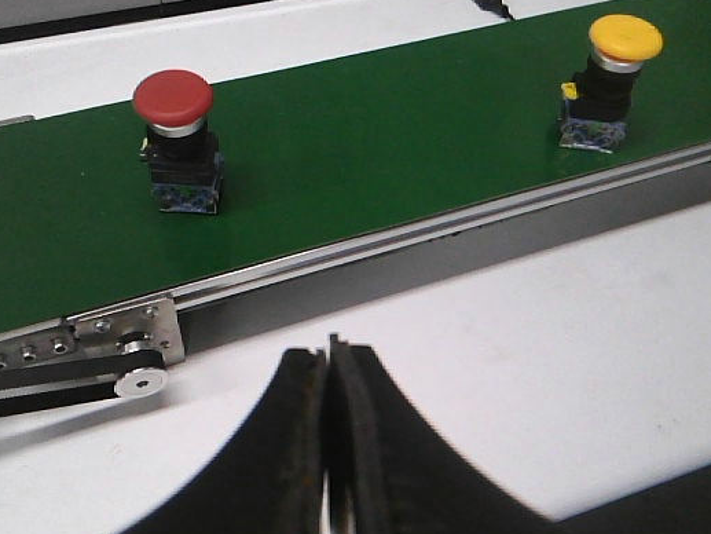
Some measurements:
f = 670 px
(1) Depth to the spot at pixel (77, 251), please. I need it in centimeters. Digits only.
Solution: 35
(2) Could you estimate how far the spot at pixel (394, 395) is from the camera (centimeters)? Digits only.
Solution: 10
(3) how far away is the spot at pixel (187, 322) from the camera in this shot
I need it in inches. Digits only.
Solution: 16
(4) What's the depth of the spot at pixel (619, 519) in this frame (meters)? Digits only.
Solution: 0.36
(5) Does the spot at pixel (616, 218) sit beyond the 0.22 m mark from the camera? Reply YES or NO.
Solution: YES
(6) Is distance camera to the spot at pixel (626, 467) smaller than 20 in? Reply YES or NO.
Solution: YES
